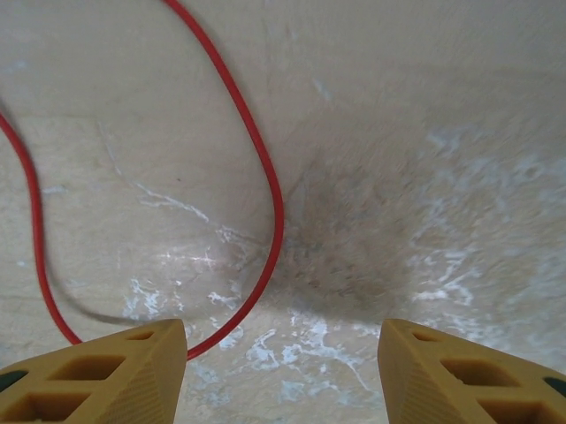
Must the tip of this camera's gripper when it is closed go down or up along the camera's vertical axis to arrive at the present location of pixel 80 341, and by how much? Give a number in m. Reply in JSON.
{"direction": "down", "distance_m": 0.019}

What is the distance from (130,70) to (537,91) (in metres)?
0.13

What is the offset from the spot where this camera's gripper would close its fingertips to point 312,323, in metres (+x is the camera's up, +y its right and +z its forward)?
(-0.009, 0.011, 0.036)

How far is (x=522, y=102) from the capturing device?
106 millimetres

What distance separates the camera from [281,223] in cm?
12.3

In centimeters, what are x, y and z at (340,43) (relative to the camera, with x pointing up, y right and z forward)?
(5.3, 1.9, 11.1)

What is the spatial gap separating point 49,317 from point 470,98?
0.18 m

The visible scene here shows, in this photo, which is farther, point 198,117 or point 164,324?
point 198,117

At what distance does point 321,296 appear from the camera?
0.418 ft

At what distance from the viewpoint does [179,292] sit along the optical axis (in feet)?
0.45

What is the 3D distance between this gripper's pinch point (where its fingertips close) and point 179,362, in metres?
0.03

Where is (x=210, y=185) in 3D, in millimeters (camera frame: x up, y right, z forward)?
(9, -25, 126)

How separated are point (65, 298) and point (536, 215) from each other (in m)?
0.18

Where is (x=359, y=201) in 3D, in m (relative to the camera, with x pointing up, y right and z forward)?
(0.003, 0.027, 0.119)

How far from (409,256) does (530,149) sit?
1.97 inches

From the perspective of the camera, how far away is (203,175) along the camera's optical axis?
12.6 centimetres

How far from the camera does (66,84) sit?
0.13 metres

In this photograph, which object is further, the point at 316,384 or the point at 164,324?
the point at 316,384

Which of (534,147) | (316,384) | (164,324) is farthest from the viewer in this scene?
(316,384)

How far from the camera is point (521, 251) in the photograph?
0.374 feet

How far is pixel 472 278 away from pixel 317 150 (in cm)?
6.9

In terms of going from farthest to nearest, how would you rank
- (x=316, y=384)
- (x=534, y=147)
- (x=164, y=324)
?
(x=316, y=384), (x=534, y=147), (x=164, y=324)

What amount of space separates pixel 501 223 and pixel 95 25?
0.507 ft

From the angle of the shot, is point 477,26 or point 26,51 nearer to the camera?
point 477,26

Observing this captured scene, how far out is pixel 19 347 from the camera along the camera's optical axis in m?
0.15

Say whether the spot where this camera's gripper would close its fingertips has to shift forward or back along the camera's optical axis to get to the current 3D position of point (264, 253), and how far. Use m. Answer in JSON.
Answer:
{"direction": "forward", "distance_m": 0.034}

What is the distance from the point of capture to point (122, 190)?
13.2cm
